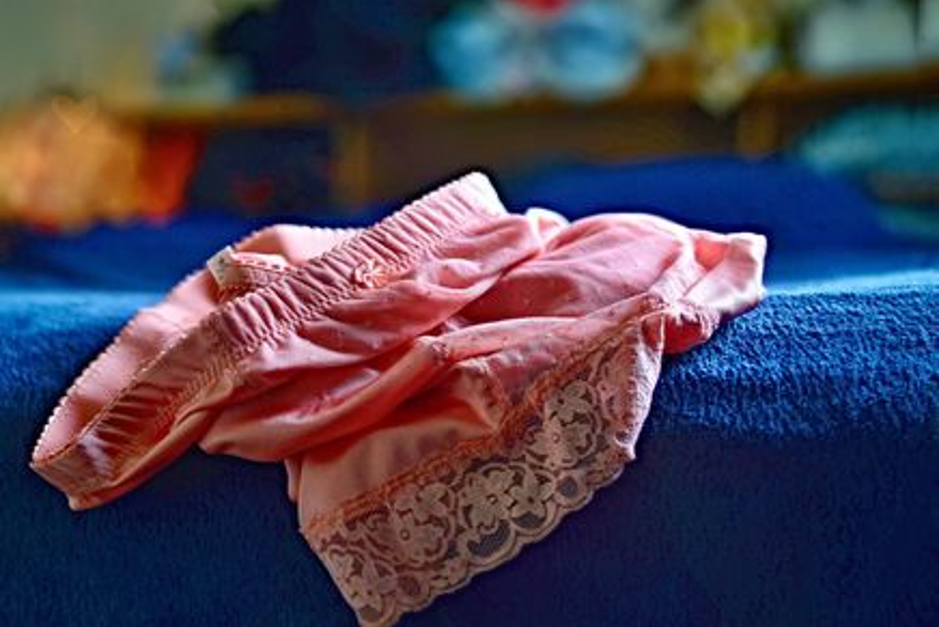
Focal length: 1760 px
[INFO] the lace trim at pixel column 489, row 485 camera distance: 0.736 m
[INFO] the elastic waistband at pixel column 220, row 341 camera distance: 0.778 m
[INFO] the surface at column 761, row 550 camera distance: 0.723 m
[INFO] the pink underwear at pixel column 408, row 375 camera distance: 0.744 m
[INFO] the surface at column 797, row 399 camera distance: 0.741 m
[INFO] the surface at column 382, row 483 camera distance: 0.743 m
